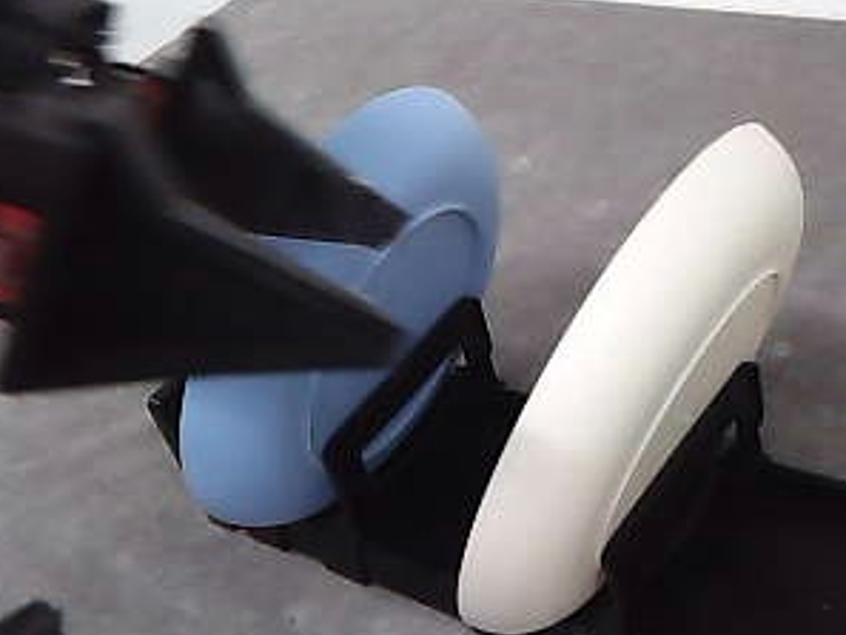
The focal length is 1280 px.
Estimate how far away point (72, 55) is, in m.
0.335
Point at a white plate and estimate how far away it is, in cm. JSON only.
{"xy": [679, 308], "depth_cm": 37.5}
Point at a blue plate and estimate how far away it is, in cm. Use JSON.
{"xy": [254, 428], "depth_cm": 47.1}
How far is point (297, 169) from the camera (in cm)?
38.1
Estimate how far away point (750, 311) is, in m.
0.428
